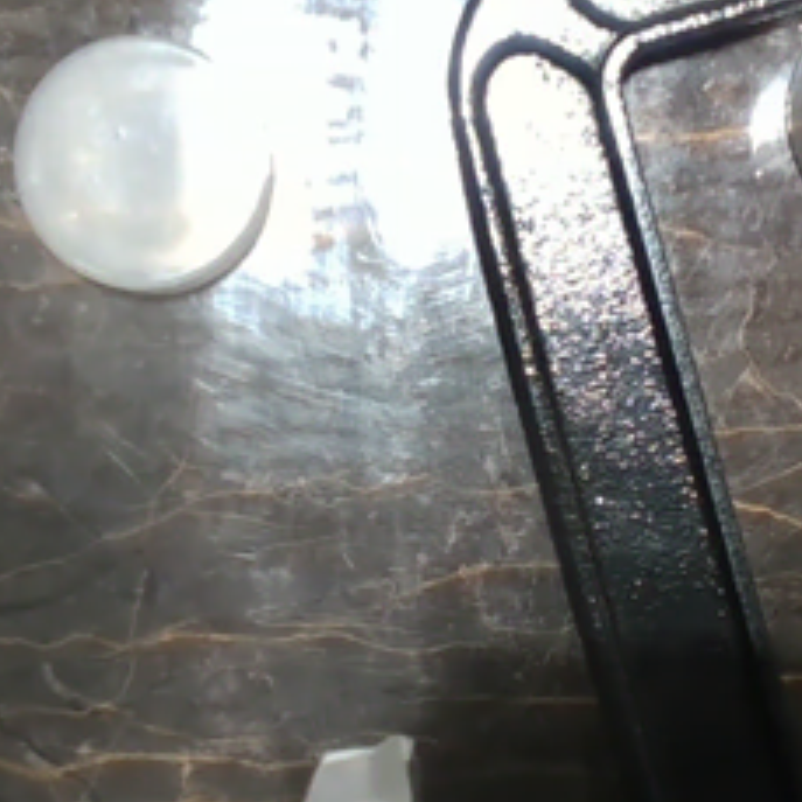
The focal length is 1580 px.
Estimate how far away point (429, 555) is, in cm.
42.6
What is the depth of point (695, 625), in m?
0.41
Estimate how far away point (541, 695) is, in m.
0.43
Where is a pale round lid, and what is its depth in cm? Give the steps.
Location: (141, 145)
Edge pixels: (16, 140), (266, 190)
Size in pixels = √((266 − 16)² + (190 − 140)²) = 255 px
True size ≈ 6.4 cm
Depth = focal length × true size ÷ size in pixels = 1580 × 6.4 ÷ 255 = 39.7 cm
